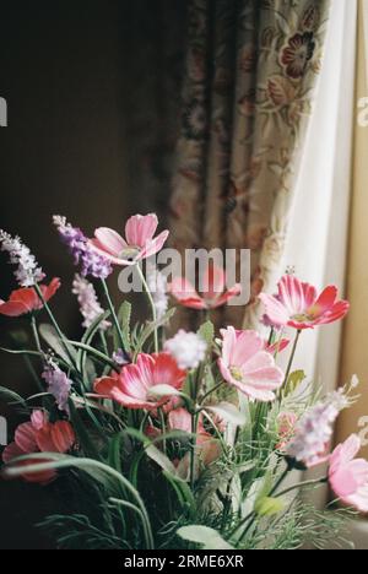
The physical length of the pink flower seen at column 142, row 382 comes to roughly 6.8 cm.
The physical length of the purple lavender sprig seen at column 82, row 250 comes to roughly 6.3 cm.
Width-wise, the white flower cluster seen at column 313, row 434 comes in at 2.5 cm.
